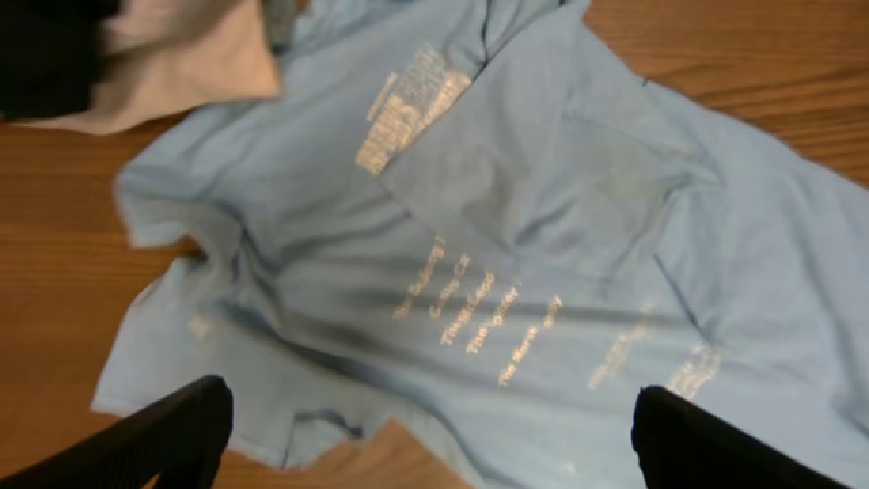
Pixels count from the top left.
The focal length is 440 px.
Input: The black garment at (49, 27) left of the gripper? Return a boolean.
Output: True
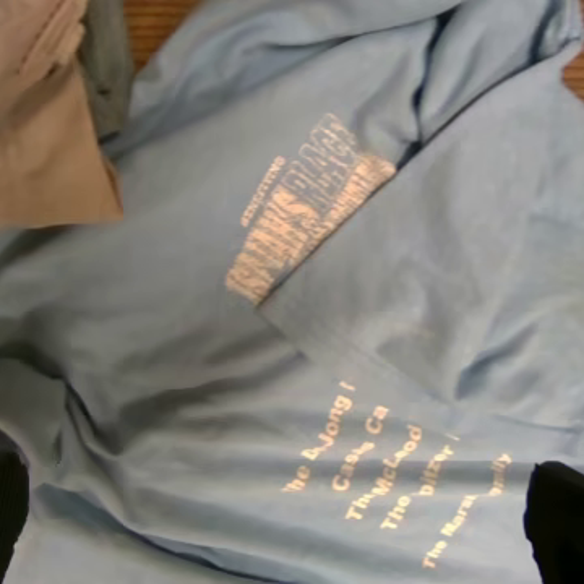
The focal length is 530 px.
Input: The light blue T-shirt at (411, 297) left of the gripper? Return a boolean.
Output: False
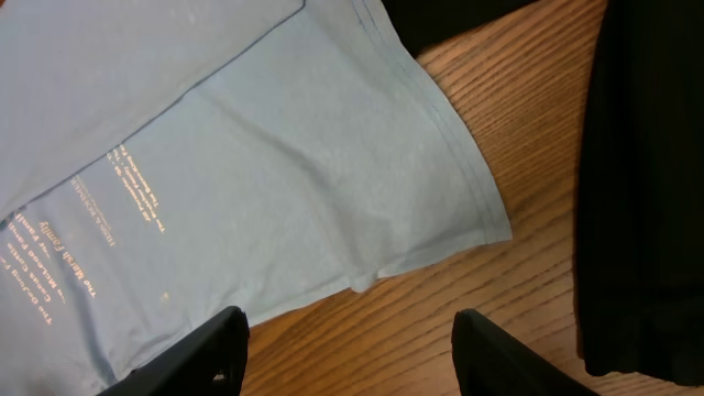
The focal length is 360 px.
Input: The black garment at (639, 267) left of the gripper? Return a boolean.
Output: False
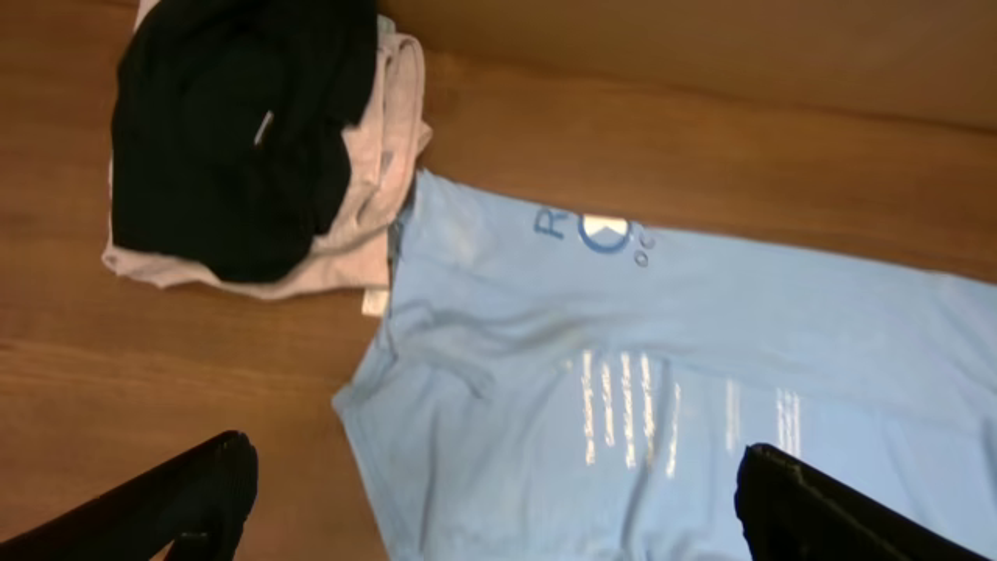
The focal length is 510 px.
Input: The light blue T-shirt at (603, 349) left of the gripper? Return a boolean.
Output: False
